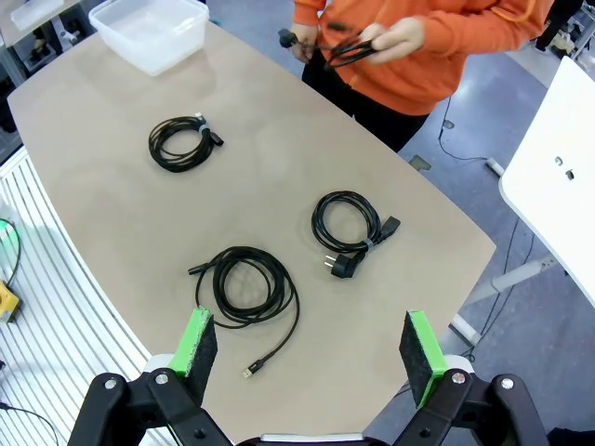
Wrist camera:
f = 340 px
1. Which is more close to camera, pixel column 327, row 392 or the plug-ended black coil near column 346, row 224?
pixel column 327, row 392
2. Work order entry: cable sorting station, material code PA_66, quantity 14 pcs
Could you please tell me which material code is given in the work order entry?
The material code is PA_66.
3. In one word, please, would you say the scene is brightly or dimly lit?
Brightly
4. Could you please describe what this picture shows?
A robot or hand-held gripper with green-tipped black fingers faces a beige table with coiled black cables on it, while a person in an orange top holds another cable beside a clear plastic bin.
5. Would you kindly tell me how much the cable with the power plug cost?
I'm sorry, but the photo can't tell me its price.
